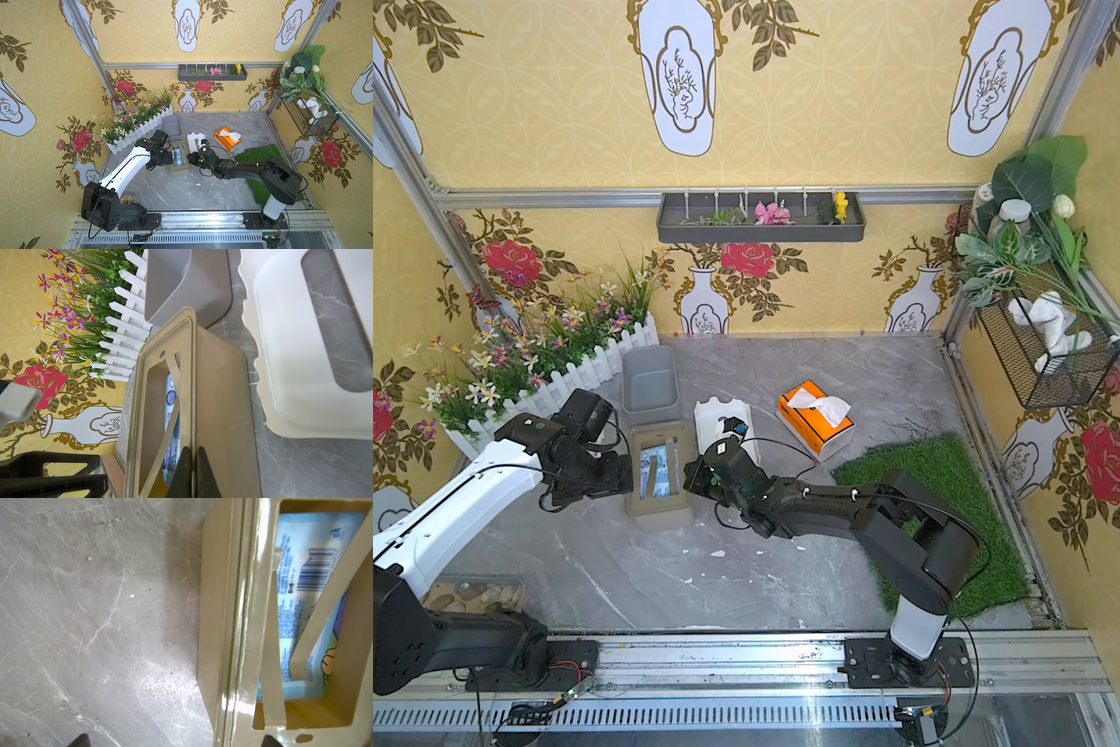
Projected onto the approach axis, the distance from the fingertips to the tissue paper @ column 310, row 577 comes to 7.0cm.
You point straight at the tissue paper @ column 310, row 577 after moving 9.4cm right and 6.5cm up.
